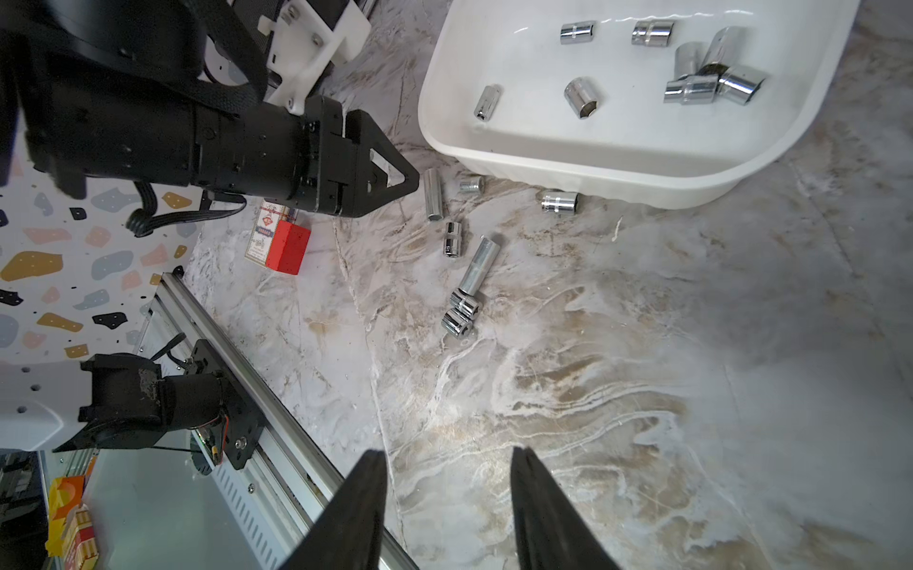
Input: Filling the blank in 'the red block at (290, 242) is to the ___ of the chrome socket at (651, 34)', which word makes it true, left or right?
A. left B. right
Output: A
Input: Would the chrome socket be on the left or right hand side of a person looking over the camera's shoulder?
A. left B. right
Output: B
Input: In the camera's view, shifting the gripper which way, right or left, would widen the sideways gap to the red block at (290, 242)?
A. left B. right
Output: B
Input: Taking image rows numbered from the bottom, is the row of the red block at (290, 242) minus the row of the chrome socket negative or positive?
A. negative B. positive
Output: A
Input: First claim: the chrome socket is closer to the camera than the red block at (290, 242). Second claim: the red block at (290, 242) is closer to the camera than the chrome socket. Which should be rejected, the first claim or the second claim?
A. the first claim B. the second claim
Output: B
